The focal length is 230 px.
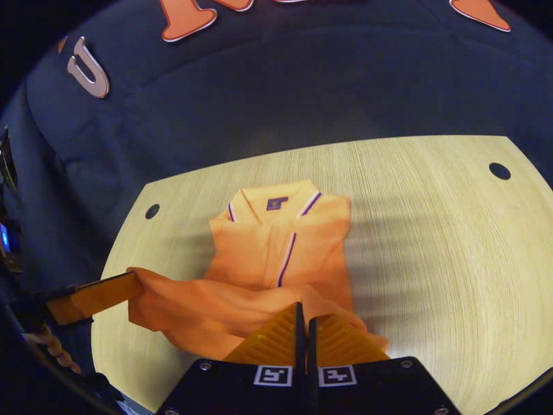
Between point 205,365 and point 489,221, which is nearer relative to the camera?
point 205,365

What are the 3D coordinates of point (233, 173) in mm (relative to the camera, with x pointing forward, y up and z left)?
(544, 97, 110)

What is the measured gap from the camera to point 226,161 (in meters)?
0.577

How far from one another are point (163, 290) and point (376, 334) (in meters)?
0.237

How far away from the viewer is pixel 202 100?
1.304ft

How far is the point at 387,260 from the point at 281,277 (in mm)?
150

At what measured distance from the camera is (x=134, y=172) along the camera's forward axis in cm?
63.2

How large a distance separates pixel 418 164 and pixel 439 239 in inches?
7.60

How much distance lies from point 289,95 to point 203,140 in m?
0.250

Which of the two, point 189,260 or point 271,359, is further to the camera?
point 189,260

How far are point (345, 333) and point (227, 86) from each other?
45.6cm

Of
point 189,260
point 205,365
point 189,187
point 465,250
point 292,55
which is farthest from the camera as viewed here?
point 189,187

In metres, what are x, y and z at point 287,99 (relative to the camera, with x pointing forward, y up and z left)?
(0.387, 0.239, -0.016)

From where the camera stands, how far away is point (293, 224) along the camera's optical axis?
14.13 inches

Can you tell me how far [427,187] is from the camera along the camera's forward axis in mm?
321

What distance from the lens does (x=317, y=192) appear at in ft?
1.270

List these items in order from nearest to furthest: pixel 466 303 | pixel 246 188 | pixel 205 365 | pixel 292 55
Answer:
pixel 205 365 < pixel 466 303 < pixel 292 55 < pixel 246 188

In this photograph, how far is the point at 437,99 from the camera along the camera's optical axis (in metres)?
0.303

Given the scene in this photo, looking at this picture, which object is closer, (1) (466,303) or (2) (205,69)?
(1) (466,303)

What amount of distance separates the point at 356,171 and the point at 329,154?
8.9cm

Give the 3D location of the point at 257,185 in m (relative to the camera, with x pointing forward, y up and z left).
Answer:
(0.479, 0.055, 0.042)

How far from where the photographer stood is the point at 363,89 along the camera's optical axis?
0.337m

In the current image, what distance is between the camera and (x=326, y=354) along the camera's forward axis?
79 millimetres
